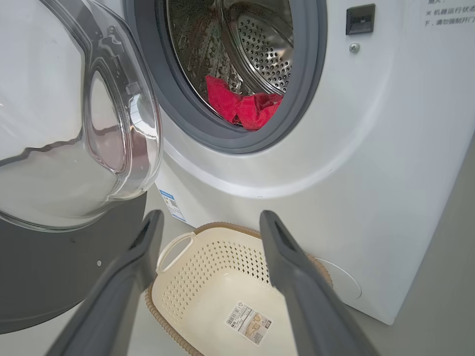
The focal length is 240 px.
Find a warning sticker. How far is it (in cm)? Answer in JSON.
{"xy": [246, 320], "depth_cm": 46.2}
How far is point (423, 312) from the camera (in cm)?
38.1
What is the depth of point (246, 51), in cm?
59.4
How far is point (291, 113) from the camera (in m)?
0.29
